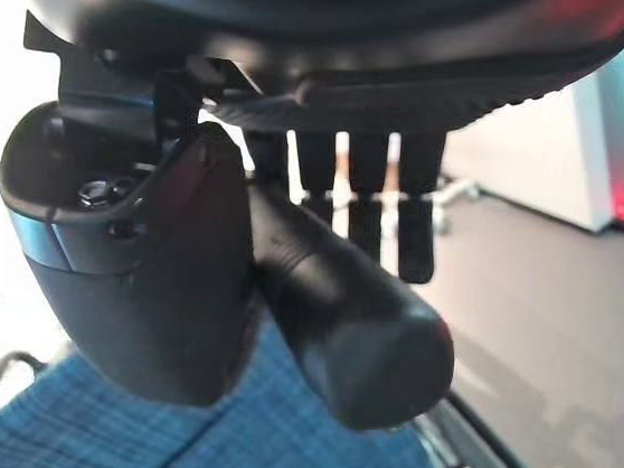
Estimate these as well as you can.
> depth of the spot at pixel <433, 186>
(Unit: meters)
0.126
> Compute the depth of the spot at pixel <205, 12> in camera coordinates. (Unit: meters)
0.050
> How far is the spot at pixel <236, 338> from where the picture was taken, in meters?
0.082
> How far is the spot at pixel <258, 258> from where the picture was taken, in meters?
0.087
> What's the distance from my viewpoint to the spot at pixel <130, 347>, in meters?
0.069
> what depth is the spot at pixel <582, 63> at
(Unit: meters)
0.062
